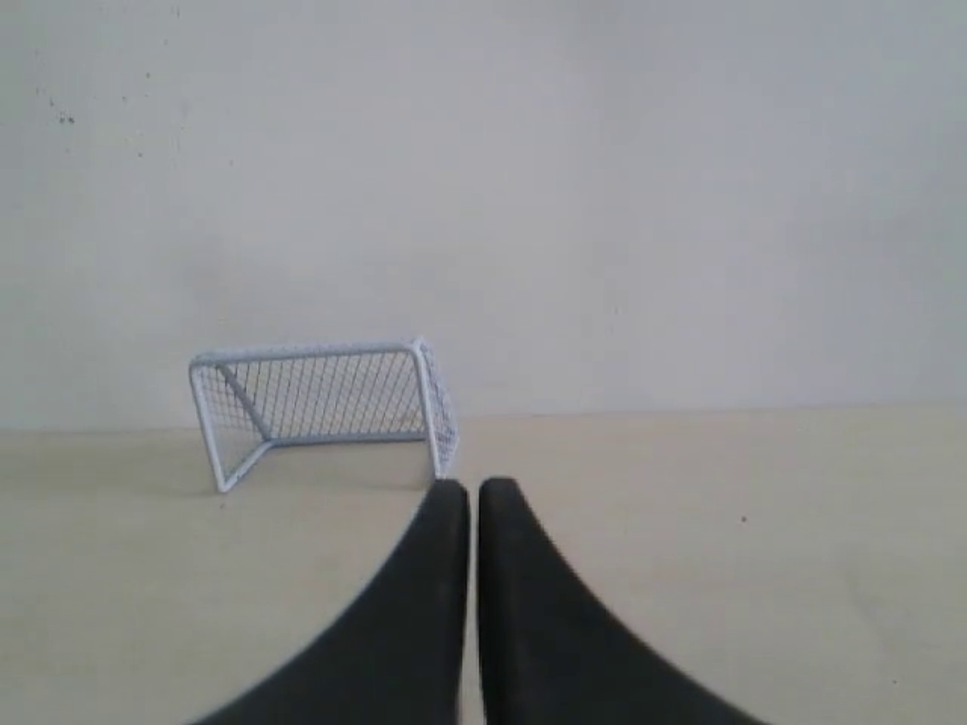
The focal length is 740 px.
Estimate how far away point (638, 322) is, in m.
0.671
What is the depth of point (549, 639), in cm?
7.3
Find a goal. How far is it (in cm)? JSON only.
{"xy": [263, 399], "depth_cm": 73.3}
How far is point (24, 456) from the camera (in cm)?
79.0
